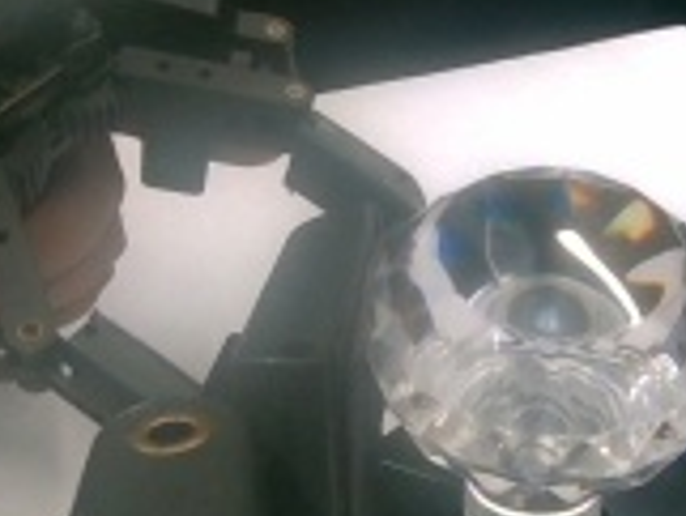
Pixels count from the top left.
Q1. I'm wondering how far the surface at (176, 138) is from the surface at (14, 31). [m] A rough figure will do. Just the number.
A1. 0.05

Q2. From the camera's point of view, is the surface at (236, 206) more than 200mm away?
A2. yep

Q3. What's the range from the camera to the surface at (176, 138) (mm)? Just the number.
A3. 258

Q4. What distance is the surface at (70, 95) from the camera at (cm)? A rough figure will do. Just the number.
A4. 23

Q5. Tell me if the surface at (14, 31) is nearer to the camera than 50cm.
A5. yep

